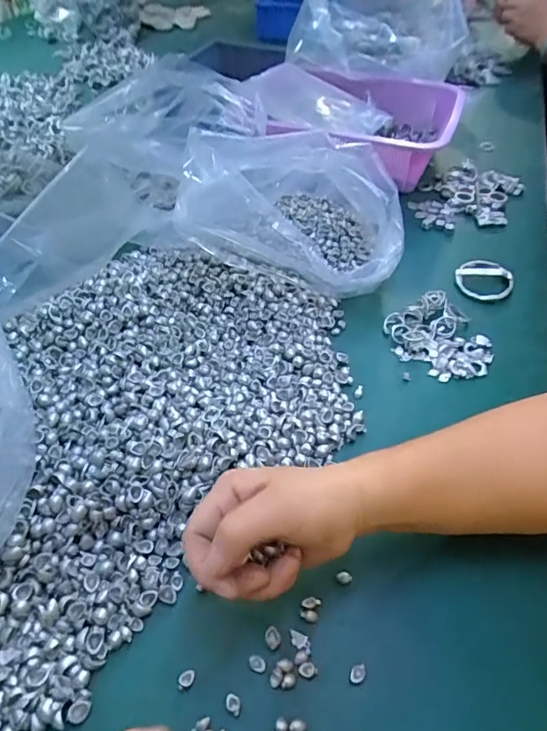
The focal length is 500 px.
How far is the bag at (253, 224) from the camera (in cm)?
51.8
